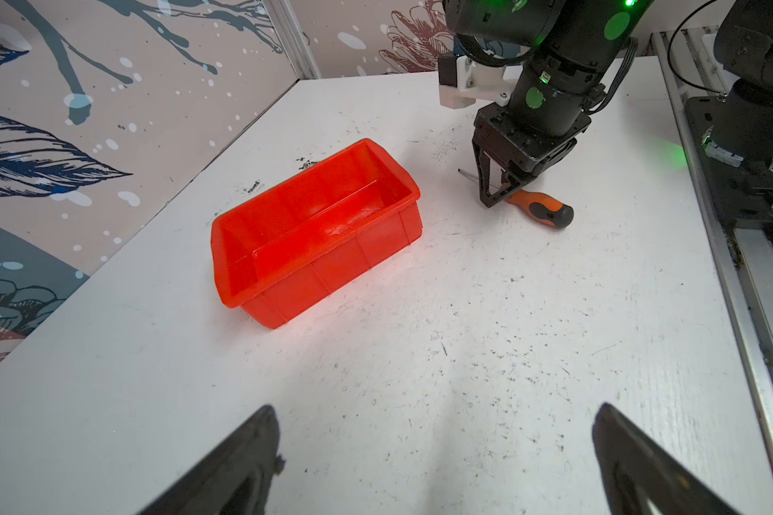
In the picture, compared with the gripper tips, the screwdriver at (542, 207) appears higher.
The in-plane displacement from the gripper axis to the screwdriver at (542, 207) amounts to 108 mm right and 24 mm down.
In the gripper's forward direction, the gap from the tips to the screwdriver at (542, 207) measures 226 mm.
